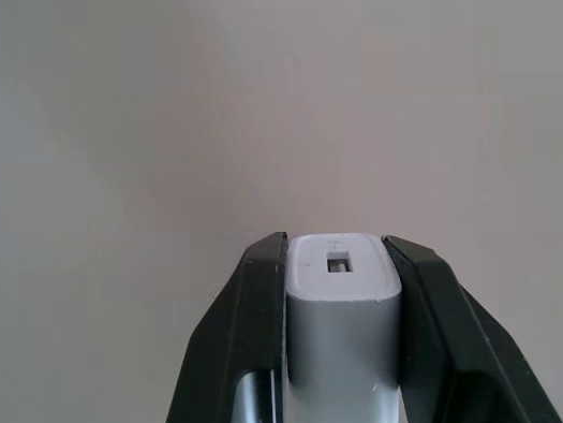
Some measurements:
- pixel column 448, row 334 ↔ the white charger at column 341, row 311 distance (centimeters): 2
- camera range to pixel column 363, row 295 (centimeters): 7
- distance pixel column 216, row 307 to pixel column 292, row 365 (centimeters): 2
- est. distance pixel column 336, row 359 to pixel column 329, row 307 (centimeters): 1
